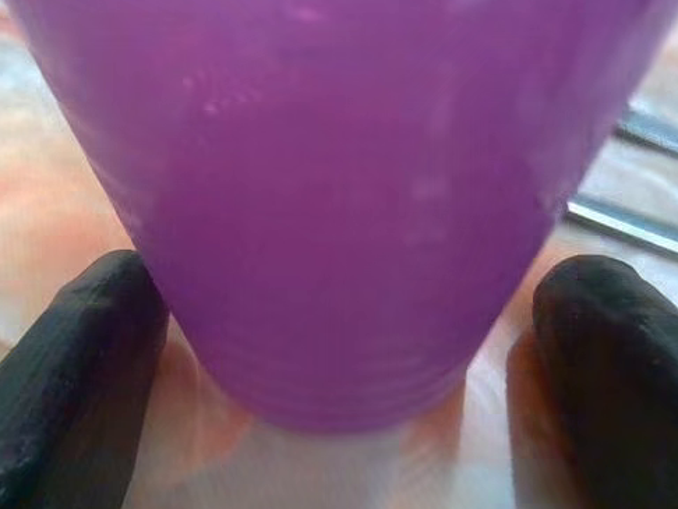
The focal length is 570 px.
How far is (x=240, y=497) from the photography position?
0.287 feet

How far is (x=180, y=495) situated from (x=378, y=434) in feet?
0.108

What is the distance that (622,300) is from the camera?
7.8 centimetres

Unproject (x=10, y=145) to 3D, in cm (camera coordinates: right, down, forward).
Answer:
(-9.4, -3.1, 15.8)

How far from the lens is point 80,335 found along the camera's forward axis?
0.226 ft

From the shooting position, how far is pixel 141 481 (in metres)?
0.089

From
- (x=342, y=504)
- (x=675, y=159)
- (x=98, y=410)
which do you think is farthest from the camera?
(x=675, y=159)

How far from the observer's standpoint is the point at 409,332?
3.40 inches

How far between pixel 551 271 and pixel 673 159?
0.093 meters

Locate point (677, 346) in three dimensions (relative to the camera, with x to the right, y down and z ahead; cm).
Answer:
(4.0, 1.1, 6.8)

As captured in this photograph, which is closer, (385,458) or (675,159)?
(385,458)

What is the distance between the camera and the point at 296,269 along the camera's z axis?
2.76 inches

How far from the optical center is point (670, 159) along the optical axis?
157mm

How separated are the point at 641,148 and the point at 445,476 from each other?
117mm

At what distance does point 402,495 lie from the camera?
0.088 meters

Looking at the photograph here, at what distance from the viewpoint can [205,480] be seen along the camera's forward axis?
89 millimetres

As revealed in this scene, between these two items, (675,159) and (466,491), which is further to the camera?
(675,159)

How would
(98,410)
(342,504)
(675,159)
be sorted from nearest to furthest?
(98,410), (342,504), (675,159)

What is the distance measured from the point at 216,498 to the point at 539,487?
50mm

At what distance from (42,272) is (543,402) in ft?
0.343

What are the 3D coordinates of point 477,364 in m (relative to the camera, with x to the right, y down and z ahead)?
(0.024, 0.019, 0.101)

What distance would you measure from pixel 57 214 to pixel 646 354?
0.127 metres
